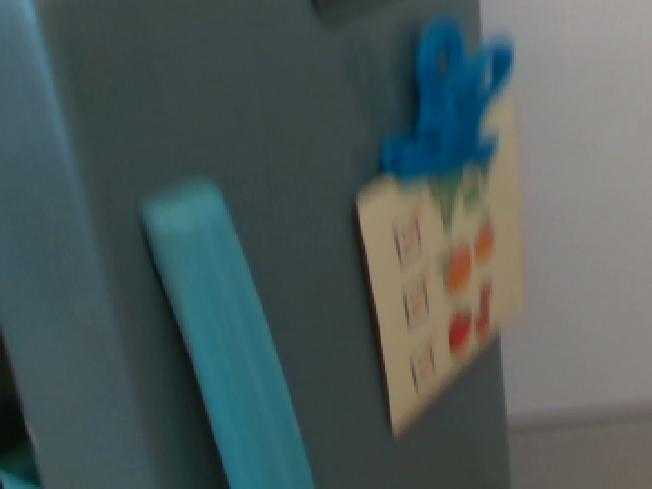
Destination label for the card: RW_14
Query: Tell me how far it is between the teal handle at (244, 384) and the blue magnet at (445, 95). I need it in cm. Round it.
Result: 11cm
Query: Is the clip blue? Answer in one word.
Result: Yes
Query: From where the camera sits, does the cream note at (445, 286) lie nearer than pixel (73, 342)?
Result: no
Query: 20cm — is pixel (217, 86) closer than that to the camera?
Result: no
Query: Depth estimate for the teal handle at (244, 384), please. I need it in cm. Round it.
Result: 23cm
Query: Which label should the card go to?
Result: The card should go to RW_14.
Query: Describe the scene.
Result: A grey, fridge-like surface with a long teal handle fills most of the view. A blue clip holds a cream card with small pictures on it. A pale wall is visible on the right, and the image is somewhat blurry.
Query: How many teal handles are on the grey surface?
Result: One teal handle
